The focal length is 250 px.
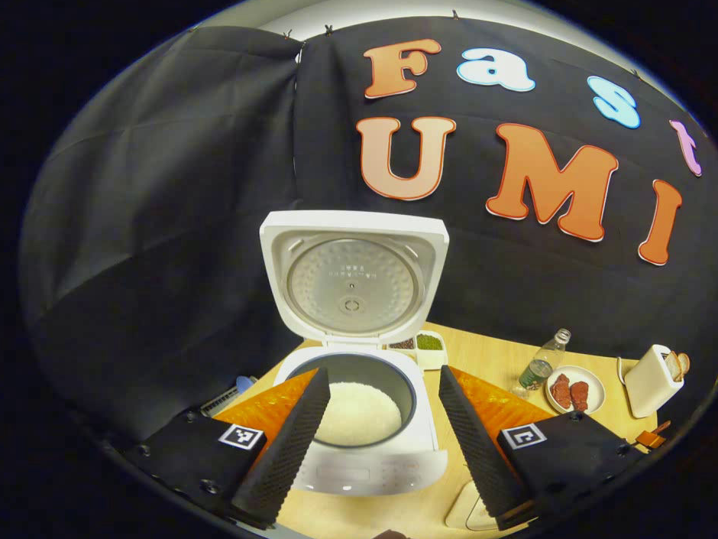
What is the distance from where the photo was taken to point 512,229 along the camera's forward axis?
0.538 m

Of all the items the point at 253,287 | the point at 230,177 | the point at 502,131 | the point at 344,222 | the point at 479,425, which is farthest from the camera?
the point at 253,287

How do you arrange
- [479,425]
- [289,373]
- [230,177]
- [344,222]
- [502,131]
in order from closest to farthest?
[479,425] < [344,222] < [289,373] < [502,131] < [230,177]

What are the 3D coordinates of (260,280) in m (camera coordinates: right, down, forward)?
(-0.392, 0.045, 0.907)

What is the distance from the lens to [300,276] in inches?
13.48

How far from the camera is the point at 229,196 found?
2.245 feet

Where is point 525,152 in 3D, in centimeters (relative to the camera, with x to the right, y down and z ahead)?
(40.1, -33.7, 43.3)

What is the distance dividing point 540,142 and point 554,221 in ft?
0.771

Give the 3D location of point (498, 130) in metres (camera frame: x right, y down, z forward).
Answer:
(0.344, -0.413, 0.453)

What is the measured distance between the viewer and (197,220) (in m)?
0.597

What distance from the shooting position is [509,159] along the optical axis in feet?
1.541

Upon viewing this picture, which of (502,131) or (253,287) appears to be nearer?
(502,131)

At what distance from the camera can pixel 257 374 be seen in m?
1.009

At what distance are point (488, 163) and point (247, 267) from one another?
865 mm

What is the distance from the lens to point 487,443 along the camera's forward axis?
0.187 ft

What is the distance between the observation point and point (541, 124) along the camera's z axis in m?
0.373

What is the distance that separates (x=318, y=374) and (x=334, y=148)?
905mm

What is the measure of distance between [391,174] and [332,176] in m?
0.259

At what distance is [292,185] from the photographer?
0.943 m

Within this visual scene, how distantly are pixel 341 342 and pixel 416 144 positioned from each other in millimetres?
639

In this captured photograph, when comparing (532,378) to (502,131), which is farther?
(502,131)

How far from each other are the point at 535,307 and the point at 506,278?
0.468ft

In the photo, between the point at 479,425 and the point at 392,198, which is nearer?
the point at 479,425
